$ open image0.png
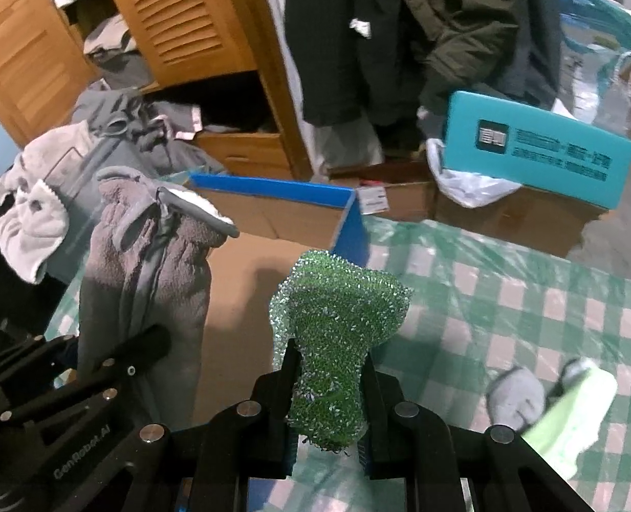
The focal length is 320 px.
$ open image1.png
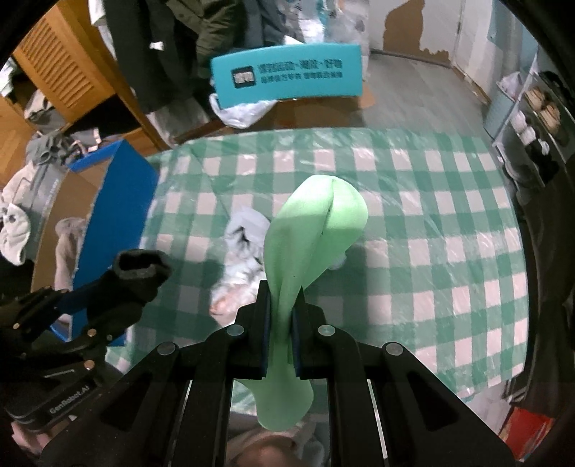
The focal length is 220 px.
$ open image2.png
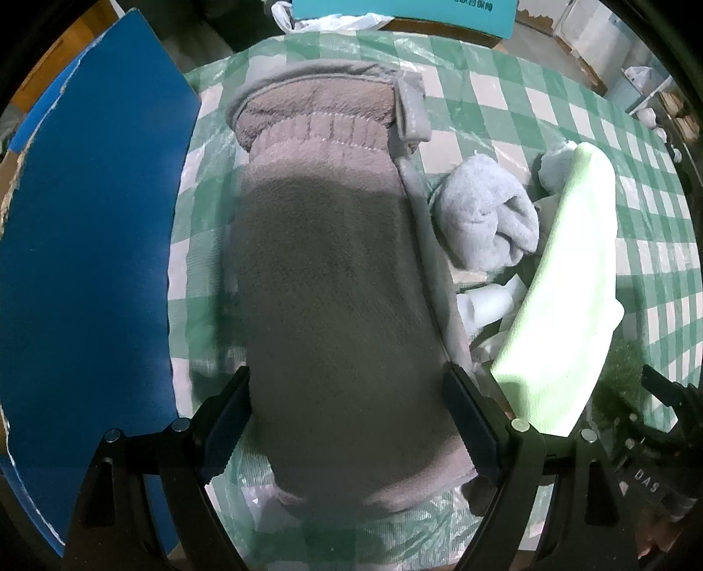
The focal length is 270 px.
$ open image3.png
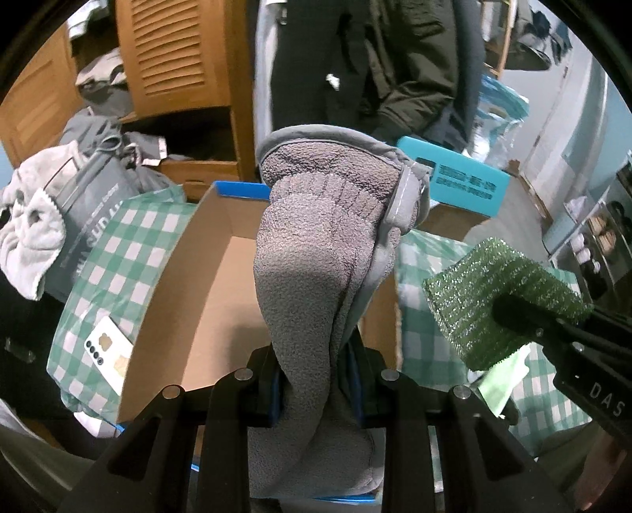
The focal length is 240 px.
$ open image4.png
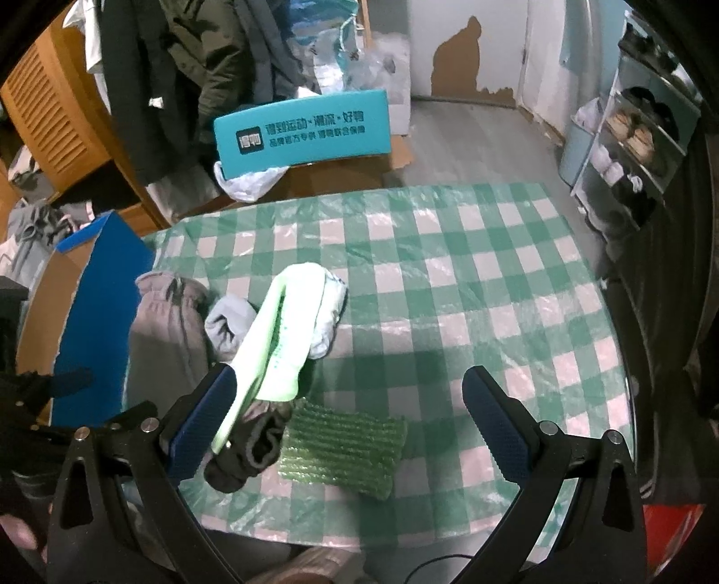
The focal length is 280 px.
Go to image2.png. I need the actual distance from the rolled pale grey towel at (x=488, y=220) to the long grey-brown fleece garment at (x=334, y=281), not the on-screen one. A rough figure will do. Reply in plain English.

Best guess: 7 centimeters.

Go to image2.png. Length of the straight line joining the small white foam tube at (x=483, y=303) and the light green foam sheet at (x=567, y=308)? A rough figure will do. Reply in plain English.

4 centimeters or so.

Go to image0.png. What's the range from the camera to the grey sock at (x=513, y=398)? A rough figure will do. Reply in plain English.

Around 22 centimeters.

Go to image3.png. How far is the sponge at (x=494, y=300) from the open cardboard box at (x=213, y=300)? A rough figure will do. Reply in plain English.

Close to 32 centimeters.

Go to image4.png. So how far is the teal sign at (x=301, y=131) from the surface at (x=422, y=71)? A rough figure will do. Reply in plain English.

My estimate is 124 centimeters.

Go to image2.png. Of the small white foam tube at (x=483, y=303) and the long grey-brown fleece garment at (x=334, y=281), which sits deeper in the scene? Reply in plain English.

The more distant is the small white foam tube.

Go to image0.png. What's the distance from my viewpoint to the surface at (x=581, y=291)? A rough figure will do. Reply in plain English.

Roughly 27 centimeters from the viewpoint.

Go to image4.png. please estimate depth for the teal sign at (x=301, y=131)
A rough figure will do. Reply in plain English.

Estimated at 47 centimeters.

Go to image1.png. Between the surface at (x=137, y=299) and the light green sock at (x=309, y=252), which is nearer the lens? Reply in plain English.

That would be the light green sock at (x=309, y=252).

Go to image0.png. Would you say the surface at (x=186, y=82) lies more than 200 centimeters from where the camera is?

No

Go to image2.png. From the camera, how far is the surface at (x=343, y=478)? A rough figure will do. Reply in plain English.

That's 9 centimeters.

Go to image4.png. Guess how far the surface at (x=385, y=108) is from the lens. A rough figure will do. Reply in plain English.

It's about 45 centimeters away.

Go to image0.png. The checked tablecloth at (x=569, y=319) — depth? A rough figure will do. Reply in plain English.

Depth: 27 centimeters.

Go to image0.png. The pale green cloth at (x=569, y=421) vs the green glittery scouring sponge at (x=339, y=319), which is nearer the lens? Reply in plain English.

Going with the green glittery scouring sponge.

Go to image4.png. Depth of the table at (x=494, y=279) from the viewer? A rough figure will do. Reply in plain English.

29 centimeters.

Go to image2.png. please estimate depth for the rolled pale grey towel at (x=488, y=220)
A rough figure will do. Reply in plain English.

The rolled pale grey towel at (x=488, y=220) sits about 10 centimeters away.

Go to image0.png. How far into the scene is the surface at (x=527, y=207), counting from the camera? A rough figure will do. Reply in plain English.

Maybe 48 centimeters.

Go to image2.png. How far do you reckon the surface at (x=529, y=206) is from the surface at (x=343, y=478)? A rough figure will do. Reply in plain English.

Around 15 centimeters.

